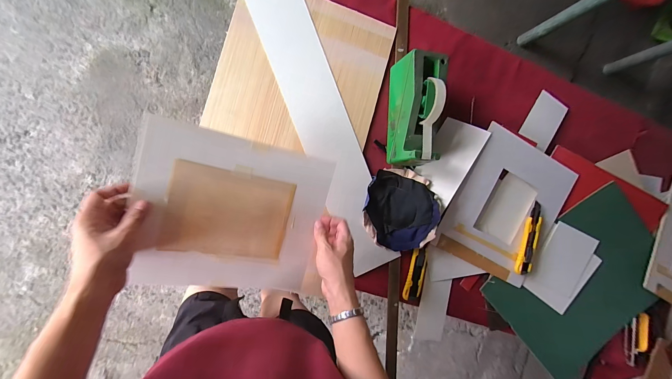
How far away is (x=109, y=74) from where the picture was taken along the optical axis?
115.7cm

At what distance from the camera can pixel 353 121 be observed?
58.5 centimetres

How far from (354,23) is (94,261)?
58.4 cm

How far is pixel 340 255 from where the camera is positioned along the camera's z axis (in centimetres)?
43.8

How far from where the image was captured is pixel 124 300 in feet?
3.85

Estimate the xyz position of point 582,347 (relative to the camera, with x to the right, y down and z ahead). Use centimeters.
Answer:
(66.6, 42.5, 76.9)

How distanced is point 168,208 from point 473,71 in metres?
0.65

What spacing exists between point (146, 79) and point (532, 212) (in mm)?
1424

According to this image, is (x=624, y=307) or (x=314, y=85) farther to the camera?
(x=624, y=307)

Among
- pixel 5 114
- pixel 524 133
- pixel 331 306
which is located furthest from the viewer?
pixel 5 114

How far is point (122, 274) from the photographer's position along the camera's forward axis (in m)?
0.35

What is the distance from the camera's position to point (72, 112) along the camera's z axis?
1.14 m

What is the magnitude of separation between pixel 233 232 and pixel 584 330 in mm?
943

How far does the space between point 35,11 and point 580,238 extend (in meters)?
1.97

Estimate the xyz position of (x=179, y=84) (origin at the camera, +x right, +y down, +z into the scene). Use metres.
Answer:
(-0.665, -0.445, 1.216)

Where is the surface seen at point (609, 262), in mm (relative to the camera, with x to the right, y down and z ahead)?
(687, 183, 715)

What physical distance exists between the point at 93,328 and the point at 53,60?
4.365 ft

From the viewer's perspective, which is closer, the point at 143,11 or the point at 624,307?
the point at 624,307

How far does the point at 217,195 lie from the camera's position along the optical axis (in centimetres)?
43.8

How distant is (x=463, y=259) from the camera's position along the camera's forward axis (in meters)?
0.62

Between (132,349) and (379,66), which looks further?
(132,349)

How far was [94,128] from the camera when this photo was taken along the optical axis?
1.16 m

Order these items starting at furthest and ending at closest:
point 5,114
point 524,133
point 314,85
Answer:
point 5,114 > point 524,133 > point 314,85
